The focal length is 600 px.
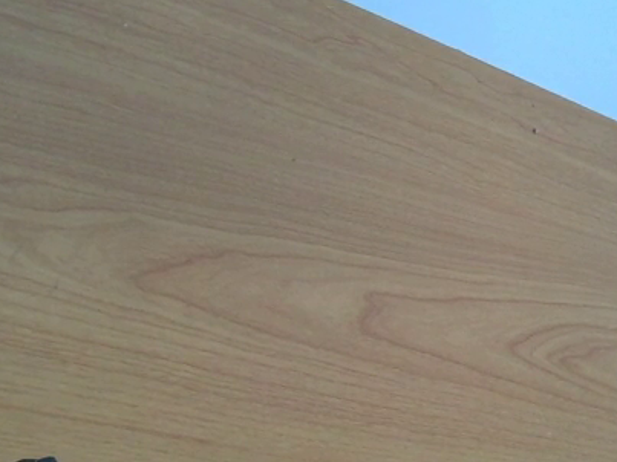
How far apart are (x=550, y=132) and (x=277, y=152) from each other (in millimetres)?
204

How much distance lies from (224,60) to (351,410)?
19.3cm

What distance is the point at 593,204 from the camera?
1.286 feet

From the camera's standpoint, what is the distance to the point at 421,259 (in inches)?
12.57

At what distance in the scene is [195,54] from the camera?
12.66 inches

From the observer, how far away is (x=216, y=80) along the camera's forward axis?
0.319 m

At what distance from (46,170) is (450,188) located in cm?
21.3

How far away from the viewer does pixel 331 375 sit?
0.888 ft

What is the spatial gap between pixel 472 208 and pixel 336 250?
0.097m

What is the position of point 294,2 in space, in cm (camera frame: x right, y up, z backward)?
(-0.8, 13.5, -36.6)

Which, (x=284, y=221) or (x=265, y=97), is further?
(x=265, y=97)

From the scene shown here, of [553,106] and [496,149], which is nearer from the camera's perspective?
[496,149]

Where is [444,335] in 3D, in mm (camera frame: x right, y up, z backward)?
(70, -54, -303)

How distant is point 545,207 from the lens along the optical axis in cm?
37.3

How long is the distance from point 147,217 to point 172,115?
0.190ft

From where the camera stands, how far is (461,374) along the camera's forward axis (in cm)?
29.7

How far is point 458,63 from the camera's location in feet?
1.314

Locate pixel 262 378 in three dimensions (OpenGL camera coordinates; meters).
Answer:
(-0.020, -0.065, -0.258)

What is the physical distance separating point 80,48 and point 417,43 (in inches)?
8.06

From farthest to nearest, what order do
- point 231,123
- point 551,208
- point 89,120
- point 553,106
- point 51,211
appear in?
point 553,106 > point 551,208 > point 231,123 > point 89,120 > point 51,211

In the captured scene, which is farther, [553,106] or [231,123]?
[553,106]

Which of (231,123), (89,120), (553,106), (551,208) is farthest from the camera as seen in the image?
(553,106)

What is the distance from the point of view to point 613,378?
33.4cm
